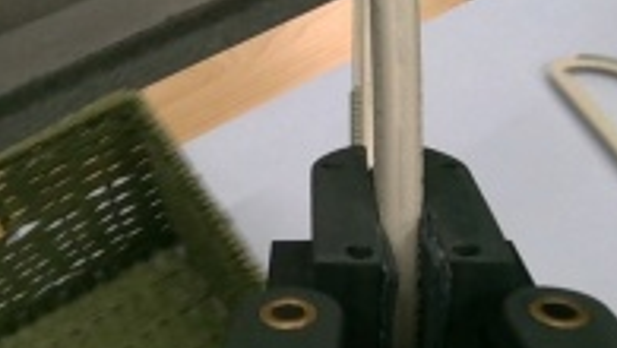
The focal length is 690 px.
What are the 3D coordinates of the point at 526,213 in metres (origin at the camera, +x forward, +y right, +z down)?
(0.435, 0.139, 0.025)

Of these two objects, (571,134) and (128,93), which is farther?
(571,134)

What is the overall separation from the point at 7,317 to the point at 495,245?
1.230 ft

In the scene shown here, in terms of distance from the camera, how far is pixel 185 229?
15.01 inches

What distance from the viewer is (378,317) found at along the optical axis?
0.266ft

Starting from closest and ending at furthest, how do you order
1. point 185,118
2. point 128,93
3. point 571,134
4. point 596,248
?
point 128,93
point 596,248
point 571,134
point 185,118

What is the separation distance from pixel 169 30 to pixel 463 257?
1544 mm

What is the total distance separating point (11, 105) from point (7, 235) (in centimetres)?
116.1

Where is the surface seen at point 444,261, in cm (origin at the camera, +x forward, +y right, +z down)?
(8.0, 1.6, 1.0)

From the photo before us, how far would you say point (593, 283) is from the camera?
15.78 inches

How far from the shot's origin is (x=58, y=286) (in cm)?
40.3

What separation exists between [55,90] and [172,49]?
263mm

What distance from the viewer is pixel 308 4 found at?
1.591m

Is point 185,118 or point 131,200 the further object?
point 185,118

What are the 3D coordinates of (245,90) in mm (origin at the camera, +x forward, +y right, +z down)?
(551, -51, -68)

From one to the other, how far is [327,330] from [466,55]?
0.498m

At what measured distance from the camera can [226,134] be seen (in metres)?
0.494

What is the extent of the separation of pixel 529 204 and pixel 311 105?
0.561 ft

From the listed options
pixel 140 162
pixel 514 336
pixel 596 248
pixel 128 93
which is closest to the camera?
pixel 514 336

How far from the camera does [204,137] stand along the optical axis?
49.3 cm

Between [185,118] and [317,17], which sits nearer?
[185,118]

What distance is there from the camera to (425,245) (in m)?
0.086

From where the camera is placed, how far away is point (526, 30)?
0.558m
